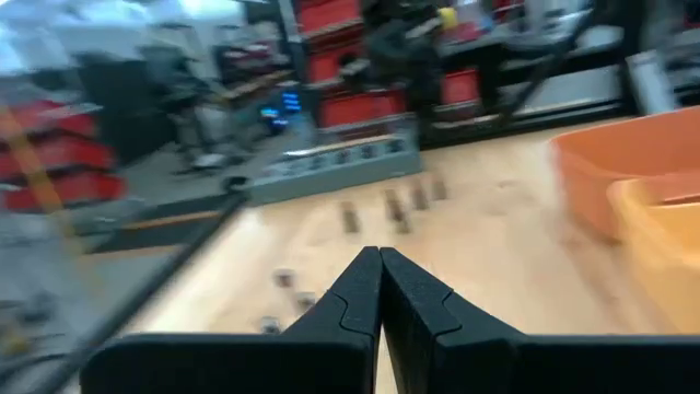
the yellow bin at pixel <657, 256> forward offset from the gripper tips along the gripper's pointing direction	4.9 inches
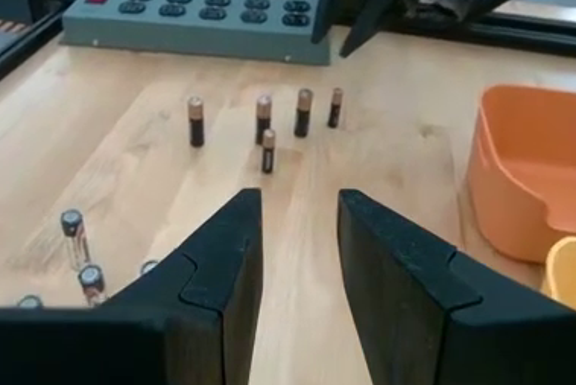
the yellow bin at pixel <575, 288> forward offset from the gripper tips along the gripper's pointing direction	6.2 inches
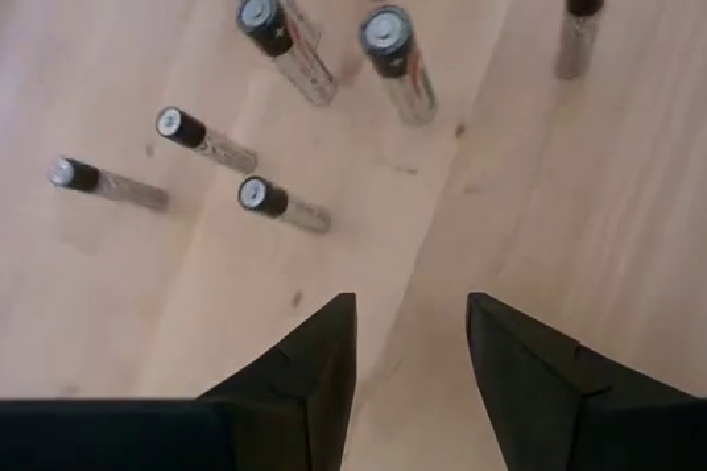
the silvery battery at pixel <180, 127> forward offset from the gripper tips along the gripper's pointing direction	1.7 inches
